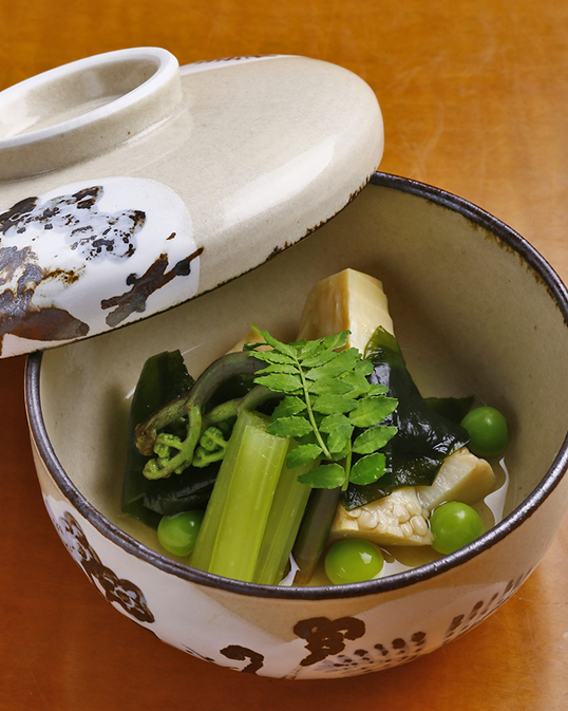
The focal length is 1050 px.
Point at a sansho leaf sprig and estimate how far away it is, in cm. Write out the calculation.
Location: (327, 409)
Opposite edges: (264, 331), (367, 483)
Size in the image = √((367 - 264)² + (483 - 331)²) = 184 px
Real size ≈ 3.3 cm
Depth = focal length × real size / size in the image = 1050 × 3.3 / 184 = 18.8 cm
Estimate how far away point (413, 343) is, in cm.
25.9
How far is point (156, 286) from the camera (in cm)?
19.1
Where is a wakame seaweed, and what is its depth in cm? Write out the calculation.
Location: (410, 425)
Opposite edges: (393, 336), (410, 484)
Size in the image = √((410 - 393)² + (484 - 336)²) = 149 px
Real size ≈ 3.0 cm
Depth = focal length × real size / size in the image = 1050 × 3.0 / 149 = 21.1 cm
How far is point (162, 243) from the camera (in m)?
0.189
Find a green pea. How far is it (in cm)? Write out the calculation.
Location: (353, 561)
Opposite edges: (325, 566), (382, 557)
Size in the image = √((382 - 325)² + (566 - 557)²) = 58 px
Real size ≈ 1.1 cm
Depth = focal length × real size / size in the image = 1050 × 1.1 / 58 = 19.9 cm
